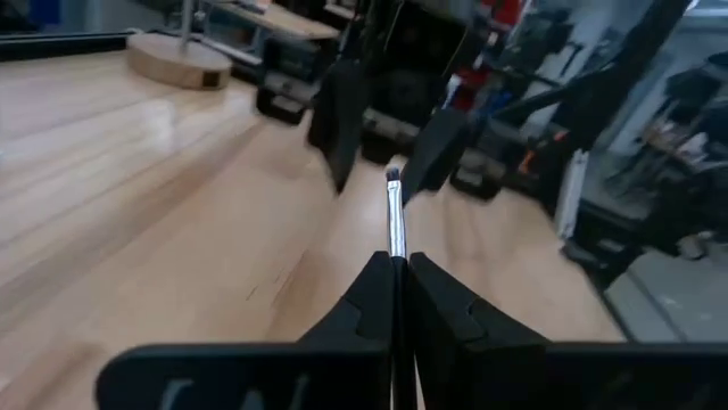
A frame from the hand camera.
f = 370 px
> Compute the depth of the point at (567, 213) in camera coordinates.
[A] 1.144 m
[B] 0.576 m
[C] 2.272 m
[B] 0.576 m
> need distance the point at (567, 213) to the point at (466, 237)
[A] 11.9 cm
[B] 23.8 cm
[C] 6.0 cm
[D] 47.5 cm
[B] 23.8 cm
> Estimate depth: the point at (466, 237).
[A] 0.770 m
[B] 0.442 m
[B] 0.442 m
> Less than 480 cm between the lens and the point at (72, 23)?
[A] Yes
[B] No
[A] Yes
